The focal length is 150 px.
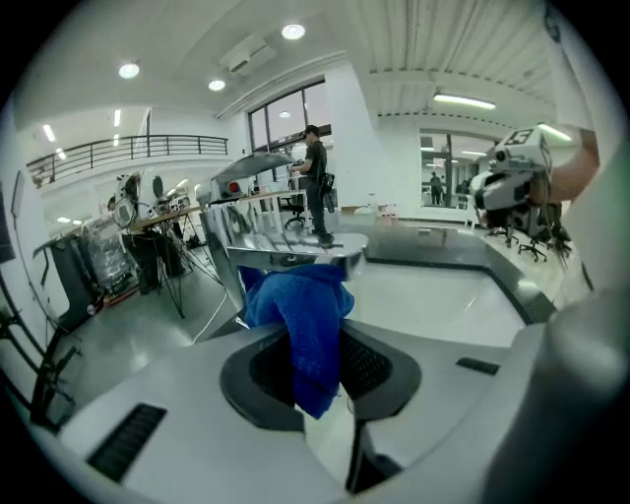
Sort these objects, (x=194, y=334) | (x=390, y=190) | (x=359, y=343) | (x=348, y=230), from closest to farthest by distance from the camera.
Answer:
1. (x=359, y=343)
2. (x=194, y=334)
3. (x=348, y=230)
4. (x=390, y=190)

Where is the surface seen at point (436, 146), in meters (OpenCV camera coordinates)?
(3.290, -2.723, 2.863)

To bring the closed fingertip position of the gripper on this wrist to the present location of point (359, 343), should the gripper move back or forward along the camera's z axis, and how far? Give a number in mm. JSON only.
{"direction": "back", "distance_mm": 34}

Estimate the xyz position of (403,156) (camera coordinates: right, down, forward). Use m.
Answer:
(2.349, -2.419, 3.248)

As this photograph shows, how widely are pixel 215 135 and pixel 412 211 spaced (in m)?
7.358

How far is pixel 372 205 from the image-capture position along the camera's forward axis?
4028 mm

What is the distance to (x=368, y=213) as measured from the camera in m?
4.026

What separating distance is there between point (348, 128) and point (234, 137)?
14.626 feet

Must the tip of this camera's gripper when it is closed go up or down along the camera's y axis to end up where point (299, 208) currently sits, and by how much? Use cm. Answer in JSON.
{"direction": "up", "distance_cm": 87.8}

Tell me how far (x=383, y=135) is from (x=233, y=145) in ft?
17.880

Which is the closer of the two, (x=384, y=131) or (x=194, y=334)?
(x=194, y=334)

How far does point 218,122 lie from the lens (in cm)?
415.8

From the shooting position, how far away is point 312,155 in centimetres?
166.7

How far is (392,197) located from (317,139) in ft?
9.595

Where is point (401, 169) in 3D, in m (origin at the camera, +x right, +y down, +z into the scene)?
(2.317, -2.069, 3.401)

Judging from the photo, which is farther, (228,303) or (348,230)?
(348,230)

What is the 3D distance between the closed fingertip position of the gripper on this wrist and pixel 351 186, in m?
4.492

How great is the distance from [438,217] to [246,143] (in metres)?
6.961

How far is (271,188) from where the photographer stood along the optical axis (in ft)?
8.989

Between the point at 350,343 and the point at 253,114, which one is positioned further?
the point at 253,114

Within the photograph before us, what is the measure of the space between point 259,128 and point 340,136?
3.335 metres

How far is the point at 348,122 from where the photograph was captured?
3378 mm

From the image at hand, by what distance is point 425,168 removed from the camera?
126.30 inches

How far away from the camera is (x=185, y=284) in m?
1.306

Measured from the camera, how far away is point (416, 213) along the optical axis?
3627 millimetres

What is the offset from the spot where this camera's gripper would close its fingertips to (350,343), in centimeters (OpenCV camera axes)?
(1.5, 0.8, -2.7)

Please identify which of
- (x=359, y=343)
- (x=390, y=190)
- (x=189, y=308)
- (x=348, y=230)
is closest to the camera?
(x=359, y=343)
